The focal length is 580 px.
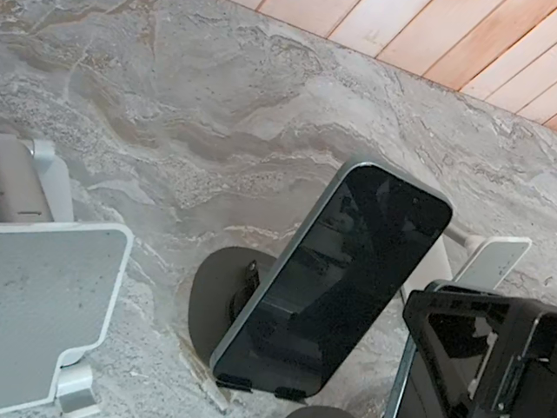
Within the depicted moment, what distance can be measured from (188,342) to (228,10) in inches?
10.10

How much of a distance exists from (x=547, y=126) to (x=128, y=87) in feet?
2.003

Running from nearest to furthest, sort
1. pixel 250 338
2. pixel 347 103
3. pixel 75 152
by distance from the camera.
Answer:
pixel 250 338, pixel 75 152, pixel 347 103

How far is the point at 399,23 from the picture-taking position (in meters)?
0.568

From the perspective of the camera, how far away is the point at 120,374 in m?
0.348

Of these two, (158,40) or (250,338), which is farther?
(158,40)

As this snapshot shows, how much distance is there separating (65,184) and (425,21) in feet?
1.213

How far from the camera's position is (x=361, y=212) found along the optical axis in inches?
11.54

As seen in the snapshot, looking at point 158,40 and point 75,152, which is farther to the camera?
point 158,40

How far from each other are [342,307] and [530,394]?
0.393 ft

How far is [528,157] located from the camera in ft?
2.283

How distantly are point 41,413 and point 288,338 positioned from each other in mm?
119

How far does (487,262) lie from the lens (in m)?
0.431

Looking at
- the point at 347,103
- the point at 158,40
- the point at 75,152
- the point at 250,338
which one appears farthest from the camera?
the point at 347,103

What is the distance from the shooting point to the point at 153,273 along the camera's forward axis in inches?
14.90

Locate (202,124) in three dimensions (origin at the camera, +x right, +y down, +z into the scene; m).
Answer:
(-0.049, -0.057, 0.438)

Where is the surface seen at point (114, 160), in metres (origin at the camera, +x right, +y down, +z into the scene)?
(-0.095, -0.029, 0.394)

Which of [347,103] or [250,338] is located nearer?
[250,338]

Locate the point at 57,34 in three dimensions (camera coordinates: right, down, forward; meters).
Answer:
(-0.132, -0.104, 0.406)

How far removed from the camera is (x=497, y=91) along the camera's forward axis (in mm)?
690

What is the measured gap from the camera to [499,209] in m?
0.610

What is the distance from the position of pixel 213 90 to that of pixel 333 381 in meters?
0.215

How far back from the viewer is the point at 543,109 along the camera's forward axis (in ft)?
2.439
